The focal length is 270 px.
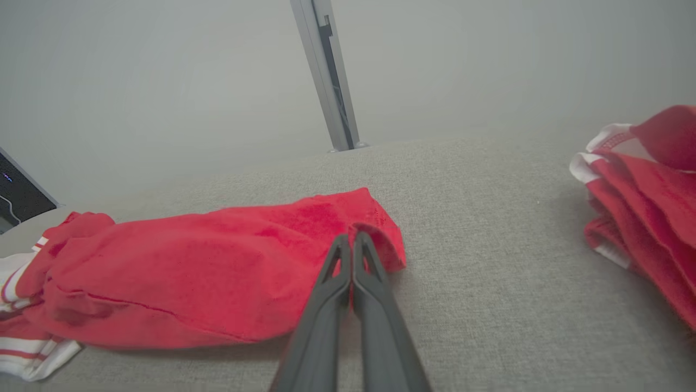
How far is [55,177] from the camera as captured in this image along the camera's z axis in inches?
31.85

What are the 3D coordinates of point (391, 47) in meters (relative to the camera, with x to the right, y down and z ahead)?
(0.088, -0.333, 0.524)

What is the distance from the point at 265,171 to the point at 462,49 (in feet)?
1.474

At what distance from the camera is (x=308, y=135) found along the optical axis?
0.655 meters

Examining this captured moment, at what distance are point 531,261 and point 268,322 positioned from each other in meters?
0.156

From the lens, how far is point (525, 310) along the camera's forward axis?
0.141m

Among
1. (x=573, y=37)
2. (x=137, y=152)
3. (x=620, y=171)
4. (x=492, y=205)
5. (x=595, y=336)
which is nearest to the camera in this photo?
(x=595, y=336)

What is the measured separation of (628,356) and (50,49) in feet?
3.335

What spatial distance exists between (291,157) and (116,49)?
43.5 centimetres

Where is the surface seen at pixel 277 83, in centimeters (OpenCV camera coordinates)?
(-15.0, -29.0, 58.2)

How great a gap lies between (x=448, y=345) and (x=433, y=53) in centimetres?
55.8

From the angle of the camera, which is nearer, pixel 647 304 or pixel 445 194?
pixel 647 304

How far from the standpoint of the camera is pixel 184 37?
0.540 meters

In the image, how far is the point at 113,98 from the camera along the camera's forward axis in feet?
2.078

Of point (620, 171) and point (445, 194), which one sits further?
point (445, 194)

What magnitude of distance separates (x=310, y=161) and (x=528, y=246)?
0.865 ft

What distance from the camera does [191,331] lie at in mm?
132

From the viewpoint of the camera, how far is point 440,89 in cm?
56.2

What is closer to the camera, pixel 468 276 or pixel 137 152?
pixel 468 276

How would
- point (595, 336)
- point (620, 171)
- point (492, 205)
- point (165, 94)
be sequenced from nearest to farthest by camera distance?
point (595, 336), point (620, 171), point (492, 205), point (165, 94)

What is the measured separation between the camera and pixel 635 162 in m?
0.143

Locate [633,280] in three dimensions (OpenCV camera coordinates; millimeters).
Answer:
(156, 35, 140)

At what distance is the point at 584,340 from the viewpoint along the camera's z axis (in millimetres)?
125
